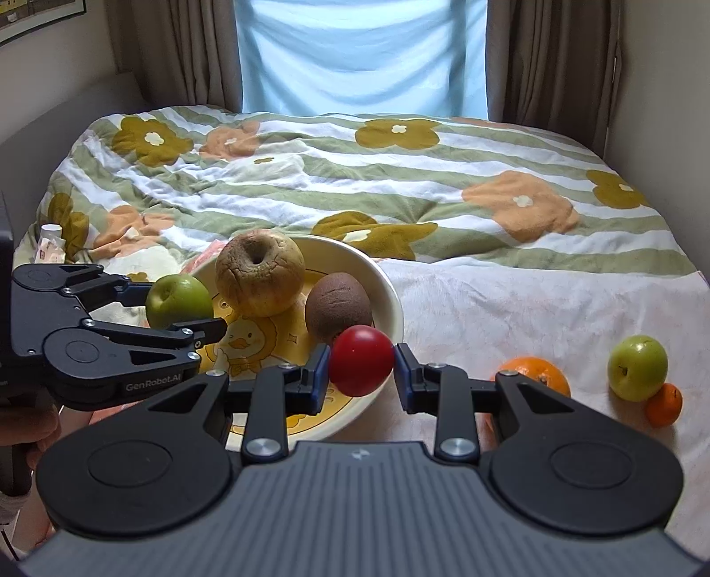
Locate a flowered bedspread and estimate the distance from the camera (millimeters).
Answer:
[399,177], 800 millimeters

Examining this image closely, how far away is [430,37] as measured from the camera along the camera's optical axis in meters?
1.121

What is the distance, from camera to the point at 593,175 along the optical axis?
0.806m

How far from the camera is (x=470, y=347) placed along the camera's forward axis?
0.243 m

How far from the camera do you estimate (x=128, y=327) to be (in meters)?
0.148

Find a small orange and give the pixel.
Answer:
(663,404)

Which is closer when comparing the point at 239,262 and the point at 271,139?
the point at 239,262

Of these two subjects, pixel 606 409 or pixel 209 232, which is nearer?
pixel 606 409

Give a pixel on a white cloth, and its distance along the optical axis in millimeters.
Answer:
[510, 306], 268 millimeters

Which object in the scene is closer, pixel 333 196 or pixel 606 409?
pixel 606 409

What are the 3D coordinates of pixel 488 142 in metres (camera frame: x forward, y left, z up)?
(0.919, -0.404, 0.405)

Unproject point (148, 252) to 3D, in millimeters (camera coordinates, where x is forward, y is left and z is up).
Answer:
(636, 472, 44)

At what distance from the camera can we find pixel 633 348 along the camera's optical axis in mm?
179

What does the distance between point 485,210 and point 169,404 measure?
71.3 centimetres

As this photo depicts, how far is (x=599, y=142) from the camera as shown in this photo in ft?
3.421

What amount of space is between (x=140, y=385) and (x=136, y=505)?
0.109 metres

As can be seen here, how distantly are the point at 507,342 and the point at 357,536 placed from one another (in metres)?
0.241

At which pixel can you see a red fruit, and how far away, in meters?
(361, 359), 0.134 meters

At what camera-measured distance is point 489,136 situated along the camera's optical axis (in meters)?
0.930

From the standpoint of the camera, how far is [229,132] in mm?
1086

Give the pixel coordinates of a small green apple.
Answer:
[637, 366]

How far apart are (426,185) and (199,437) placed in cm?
78.2
